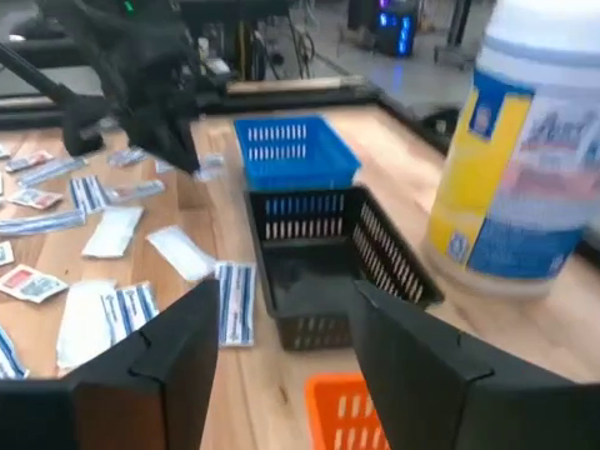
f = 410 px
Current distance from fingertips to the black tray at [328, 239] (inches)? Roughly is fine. About 11 inches.
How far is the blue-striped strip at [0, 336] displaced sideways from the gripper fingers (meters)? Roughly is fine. Maybe 0.19 meters left.
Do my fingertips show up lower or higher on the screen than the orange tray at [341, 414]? In the image, the fingertips appear higher than the orange tray at [341, 414].
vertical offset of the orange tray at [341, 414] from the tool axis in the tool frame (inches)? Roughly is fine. The gripper should go 4 inches down.
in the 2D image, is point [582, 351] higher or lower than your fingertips Point [582, 351] is lower in the 2D image.
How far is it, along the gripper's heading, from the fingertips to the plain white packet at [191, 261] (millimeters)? Roughly 233 millimeters ahead of the tips.
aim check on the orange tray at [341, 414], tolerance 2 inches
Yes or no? No.
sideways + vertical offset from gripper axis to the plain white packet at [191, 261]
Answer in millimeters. It's 61 millimeters left and 100 millimeters down.
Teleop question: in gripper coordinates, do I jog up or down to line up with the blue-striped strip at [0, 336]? You'd move down.
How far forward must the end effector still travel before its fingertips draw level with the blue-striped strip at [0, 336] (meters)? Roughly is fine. Approx. 0.15 meters.
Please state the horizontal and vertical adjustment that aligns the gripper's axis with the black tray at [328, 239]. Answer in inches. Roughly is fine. Move 3 inches right and 4 inches down.
